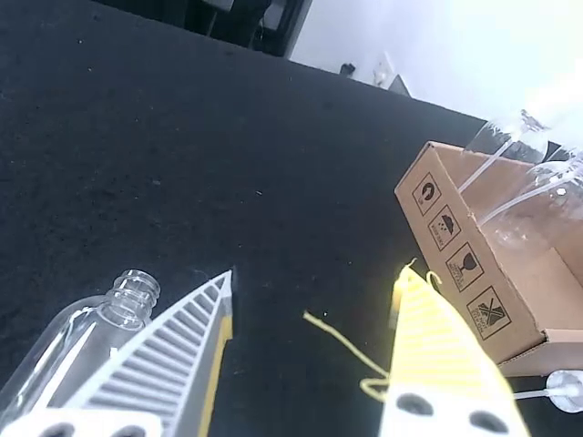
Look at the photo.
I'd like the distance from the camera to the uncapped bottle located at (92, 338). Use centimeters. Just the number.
19
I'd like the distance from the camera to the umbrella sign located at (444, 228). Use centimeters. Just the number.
32
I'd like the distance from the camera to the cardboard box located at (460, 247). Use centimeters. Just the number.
30
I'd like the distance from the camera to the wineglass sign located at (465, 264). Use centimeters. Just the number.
29
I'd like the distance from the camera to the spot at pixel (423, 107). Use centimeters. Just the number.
51
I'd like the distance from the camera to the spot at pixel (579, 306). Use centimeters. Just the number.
36
